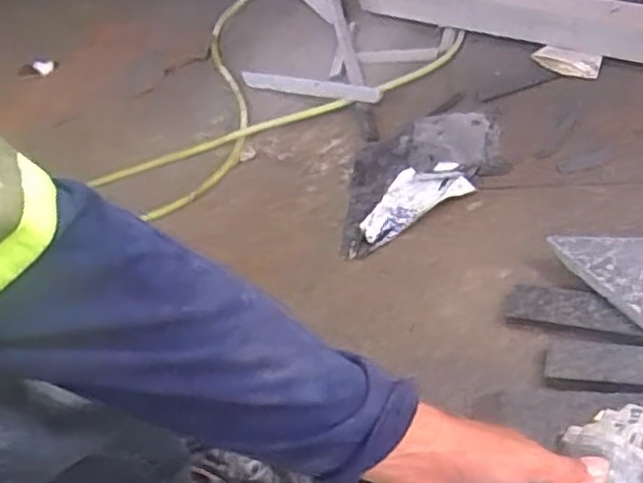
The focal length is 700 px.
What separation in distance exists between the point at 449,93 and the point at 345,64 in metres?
0.191

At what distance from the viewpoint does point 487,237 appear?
0.837 m

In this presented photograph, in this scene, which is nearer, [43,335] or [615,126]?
[43,335]

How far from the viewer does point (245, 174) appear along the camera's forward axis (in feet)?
3.374

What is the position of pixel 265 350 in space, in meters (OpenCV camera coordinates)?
(-0.027, 0.060, 0.393)

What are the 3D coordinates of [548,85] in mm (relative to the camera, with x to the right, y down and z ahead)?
(339, -233, 1009)

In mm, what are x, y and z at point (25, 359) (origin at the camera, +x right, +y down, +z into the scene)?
(-126, 54, 343)

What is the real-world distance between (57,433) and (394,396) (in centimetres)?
18.5

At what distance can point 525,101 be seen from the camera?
991 millimetres

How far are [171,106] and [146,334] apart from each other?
2.988 feet

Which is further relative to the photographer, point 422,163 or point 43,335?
point 422,163

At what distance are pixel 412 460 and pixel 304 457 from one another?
0.075 m

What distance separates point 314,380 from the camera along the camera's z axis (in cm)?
41.1

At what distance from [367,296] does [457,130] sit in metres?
0.304

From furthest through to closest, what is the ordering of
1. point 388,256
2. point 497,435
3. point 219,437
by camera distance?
point 388,256 → point 497,435 → point 219,437

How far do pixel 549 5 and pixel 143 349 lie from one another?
869 millimetres

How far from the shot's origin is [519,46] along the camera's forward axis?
1.066m

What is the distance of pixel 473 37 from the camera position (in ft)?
3.627

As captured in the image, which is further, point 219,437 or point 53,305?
point 219,437

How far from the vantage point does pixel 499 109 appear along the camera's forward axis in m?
0.993

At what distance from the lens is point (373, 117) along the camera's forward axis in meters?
1.039

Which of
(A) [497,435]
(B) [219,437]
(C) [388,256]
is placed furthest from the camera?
(C) [388,256]

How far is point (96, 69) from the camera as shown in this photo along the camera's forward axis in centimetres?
134.2
